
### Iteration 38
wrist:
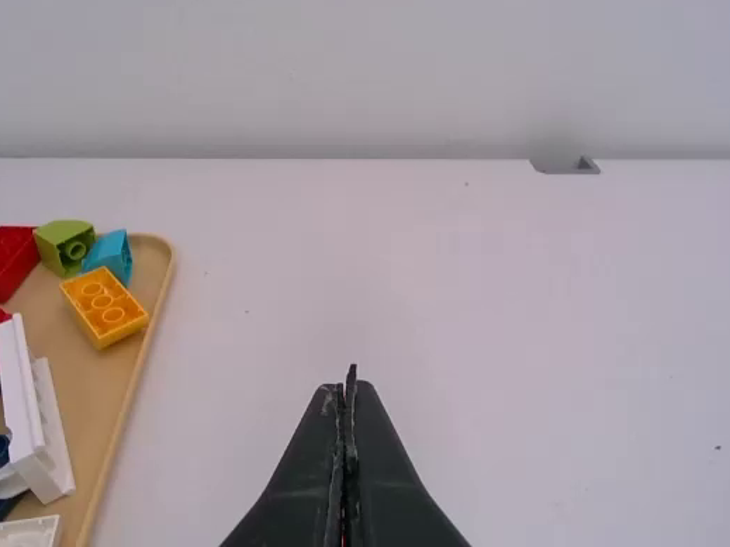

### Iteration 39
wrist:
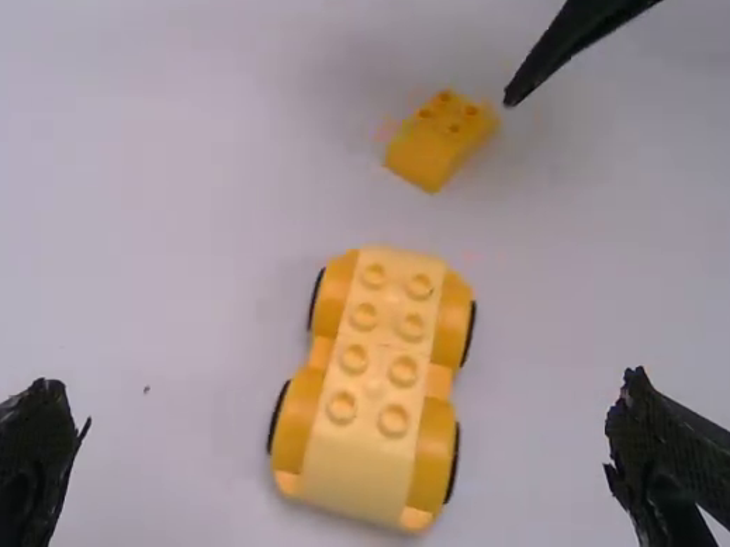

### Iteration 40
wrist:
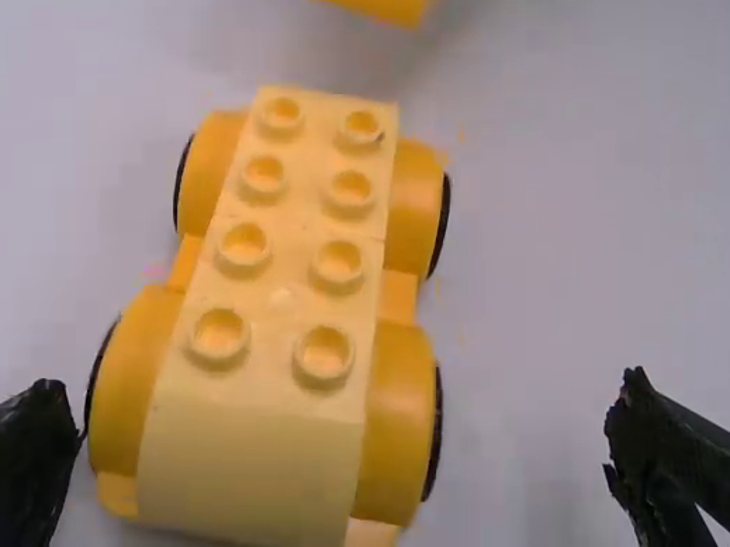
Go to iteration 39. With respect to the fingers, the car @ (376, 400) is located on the right.
